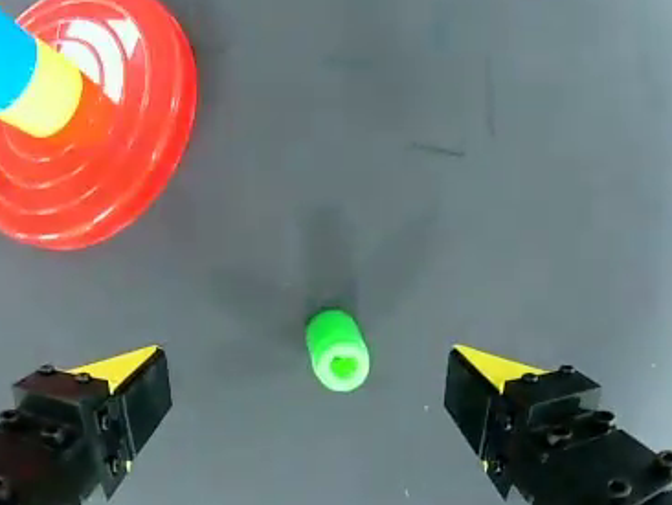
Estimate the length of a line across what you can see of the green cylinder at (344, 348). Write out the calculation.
Actual size ≈ 2.4 cm
Edge pixels: (311, 357), (365, 344)
Size in the image = √((365 - 311)² + (357 - 344)²) = 56 px
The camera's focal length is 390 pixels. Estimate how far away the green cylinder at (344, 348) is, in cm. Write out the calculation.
Distance = focal length · actual size / size in the image = 390 · 2.4 / 56 = 16.7 cm
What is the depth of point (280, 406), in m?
0.204
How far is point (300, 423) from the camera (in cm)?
20.4
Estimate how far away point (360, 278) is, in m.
0.211
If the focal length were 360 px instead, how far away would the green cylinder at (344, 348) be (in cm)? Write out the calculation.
Distance = focal length · actual size / size in the image = 360 · 2.4 / 56 = 15.4 cm
